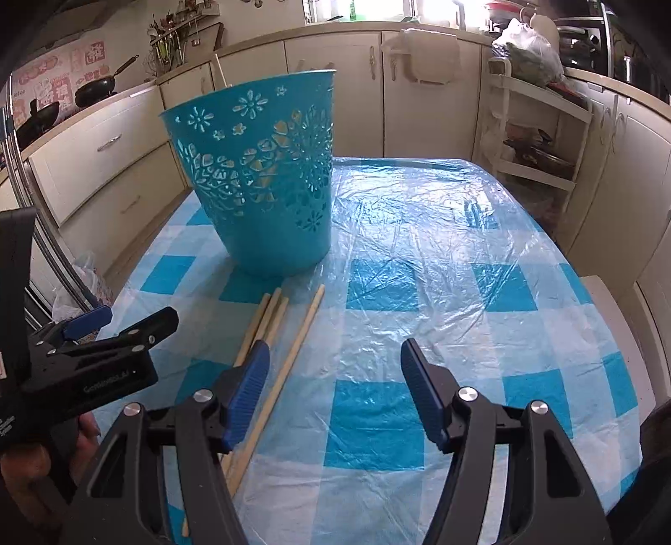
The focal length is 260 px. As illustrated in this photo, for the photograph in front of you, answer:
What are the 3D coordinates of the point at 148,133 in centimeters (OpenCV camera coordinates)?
(-90.3, -71.1, 84.2)

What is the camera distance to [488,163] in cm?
69.5

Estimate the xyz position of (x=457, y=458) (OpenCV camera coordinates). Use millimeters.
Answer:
(32, 47, 50)

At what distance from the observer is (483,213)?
264 millimetres

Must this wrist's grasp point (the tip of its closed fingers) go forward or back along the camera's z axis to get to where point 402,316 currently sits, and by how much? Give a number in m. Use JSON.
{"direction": "forward", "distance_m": 0.052}

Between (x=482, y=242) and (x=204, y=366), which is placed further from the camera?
(x=482, y=242)

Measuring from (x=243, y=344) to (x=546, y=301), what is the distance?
0.250m

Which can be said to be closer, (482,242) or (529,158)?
(482,242)

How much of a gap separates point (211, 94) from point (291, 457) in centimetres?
20.0

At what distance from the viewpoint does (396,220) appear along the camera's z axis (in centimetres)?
26.2

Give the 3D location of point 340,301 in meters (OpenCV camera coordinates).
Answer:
(0.004, 0.016, 0.196)

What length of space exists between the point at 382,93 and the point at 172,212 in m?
1.213

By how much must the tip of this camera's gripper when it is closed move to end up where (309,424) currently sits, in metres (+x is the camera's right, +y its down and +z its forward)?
(-0.016, 0.046, 0.003)

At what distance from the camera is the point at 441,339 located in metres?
0.164

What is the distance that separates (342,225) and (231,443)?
0.230 metres

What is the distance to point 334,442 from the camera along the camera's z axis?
0.124 meters

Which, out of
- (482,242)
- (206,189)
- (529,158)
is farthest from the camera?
(529,158)

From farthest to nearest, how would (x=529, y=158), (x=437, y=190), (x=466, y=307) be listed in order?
(x=529, y=158)
(x=437, y=190)
(x=466, y=307)

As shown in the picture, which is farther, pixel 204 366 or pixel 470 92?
pixel 470 92

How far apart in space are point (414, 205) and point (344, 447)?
257 millimetres

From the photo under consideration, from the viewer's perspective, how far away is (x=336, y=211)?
282 mm

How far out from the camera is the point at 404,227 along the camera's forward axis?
9.95 inches

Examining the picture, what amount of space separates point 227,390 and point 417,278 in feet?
0.553

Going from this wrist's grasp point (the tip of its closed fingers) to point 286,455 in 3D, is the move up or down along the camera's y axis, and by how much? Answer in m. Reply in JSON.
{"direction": "down", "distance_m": 0.061}

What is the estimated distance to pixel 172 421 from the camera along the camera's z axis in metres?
0.063

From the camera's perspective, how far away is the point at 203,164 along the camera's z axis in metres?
0.133

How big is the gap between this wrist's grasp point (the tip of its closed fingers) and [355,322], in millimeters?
54
